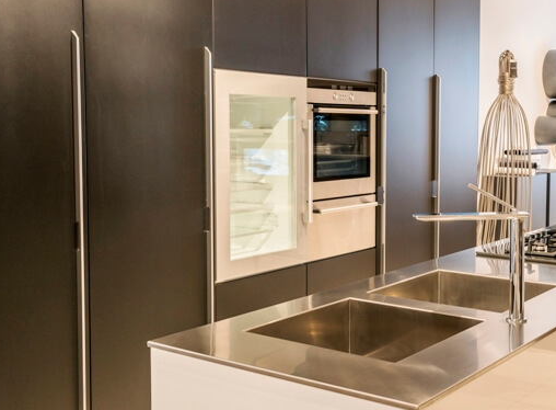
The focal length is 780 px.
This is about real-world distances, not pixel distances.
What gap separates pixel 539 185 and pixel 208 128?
3362 mm

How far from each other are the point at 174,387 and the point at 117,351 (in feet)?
4.22

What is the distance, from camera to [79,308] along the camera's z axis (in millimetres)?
2749

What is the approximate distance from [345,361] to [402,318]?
0.48 metres

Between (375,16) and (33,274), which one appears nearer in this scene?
(33,274)

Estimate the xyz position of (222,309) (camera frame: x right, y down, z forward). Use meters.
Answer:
(-0.23, 0.44, 3.29)

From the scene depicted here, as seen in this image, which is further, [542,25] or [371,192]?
[542,25]

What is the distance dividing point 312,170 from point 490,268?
1418mm

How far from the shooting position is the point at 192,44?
311cm

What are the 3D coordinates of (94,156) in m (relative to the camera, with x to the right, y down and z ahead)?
(-0.64, -0.17, 2.77)

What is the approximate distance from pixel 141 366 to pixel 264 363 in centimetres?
157

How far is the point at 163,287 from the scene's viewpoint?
3.05m

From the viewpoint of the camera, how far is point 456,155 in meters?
4.87

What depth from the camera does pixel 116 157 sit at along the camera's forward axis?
2849mm

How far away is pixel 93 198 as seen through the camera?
278cm

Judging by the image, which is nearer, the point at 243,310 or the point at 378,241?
the point at 243,310

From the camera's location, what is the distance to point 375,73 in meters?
4.15

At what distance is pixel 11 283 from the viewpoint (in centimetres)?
254

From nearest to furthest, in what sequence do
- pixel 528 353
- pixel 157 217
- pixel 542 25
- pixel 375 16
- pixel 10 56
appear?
pixel 528 353 < pixel 10 56 < pixel 157 217 < pixel 375 16 < pixel 542 25

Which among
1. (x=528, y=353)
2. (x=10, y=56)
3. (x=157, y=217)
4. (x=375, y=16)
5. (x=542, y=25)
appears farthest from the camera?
(x=542, y=25)

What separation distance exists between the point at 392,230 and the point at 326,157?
72 cm

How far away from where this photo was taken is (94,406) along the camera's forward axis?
9.26ft

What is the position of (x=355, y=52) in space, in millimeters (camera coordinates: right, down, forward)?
(394, -778, 3996)
